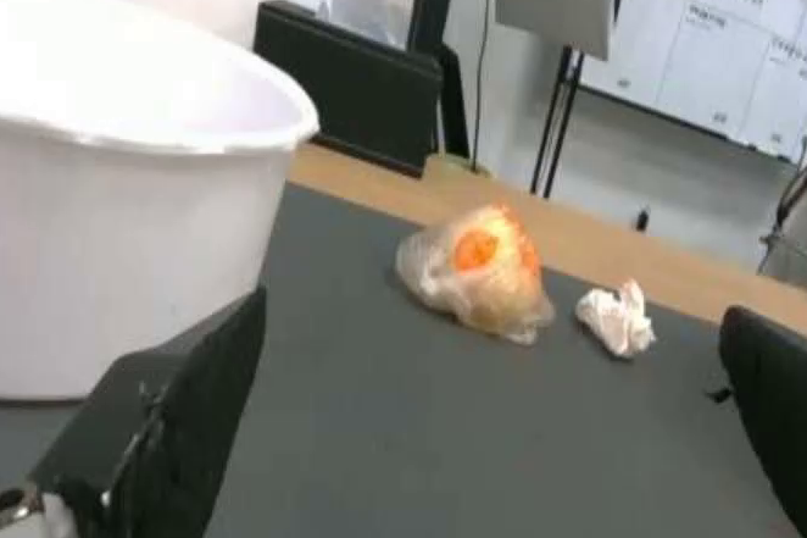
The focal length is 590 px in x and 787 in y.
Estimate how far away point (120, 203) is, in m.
0.200
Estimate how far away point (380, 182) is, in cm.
61.0
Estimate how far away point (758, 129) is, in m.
2.906
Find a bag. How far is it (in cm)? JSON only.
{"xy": [472, 267], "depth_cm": 38.8}
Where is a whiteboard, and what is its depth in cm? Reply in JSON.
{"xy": [773, 5], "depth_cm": 271.2}
